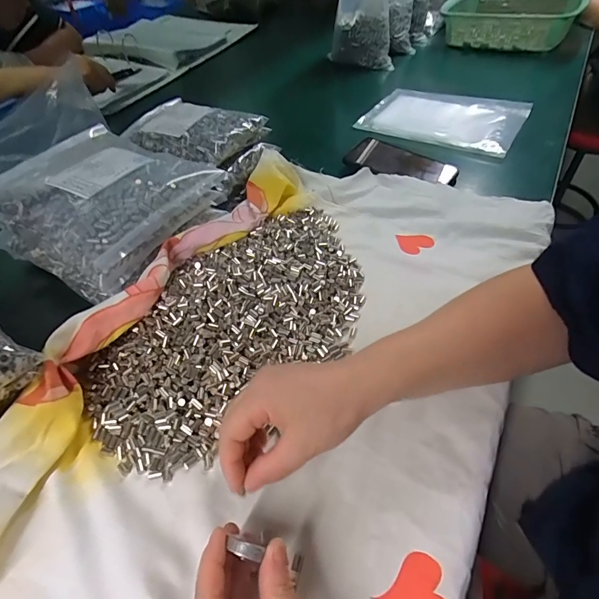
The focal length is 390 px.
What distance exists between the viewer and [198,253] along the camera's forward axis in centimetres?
46.0

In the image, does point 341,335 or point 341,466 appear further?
point 341,335

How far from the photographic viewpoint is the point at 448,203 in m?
0.529

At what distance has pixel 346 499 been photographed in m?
0.304

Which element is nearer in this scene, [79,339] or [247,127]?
[79,339]

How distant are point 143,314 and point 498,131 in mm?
616

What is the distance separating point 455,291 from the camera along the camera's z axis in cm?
44.0

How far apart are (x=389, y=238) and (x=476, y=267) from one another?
0.111 meters

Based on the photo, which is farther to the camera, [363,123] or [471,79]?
[471,79]

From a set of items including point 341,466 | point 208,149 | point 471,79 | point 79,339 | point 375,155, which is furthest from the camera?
point 471,79

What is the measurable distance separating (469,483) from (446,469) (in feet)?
0.060

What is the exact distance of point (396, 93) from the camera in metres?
0.796

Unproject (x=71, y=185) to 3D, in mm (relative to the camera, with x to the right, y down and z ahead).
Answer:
(-244, -122, 416)

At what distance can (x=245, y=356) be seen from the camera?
0.378 m

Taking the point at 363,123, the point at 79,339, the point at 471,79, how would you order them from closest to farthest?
1. the point at 79,339
2. the point at 363,123
3. the point at 471,79

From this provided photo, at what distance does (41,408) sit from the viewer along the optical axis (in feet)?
1.063

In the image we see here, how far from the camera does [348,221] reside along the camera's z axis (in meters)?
0.527

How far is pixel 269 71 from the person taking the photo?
1.226 meters

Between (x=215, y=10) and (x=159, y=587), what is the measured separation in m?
1.536

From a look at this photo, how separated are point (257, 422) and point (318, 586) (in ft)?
0.407

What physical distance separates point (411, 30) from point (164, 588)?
3.976ft

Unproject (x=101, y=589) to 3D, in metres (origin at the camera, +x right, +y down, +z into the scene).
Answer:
(-0.134, 0.197, 0.265)

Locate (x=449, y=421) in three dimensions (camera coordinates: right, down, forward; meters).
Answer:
(0.128, 0.105, 0.334)
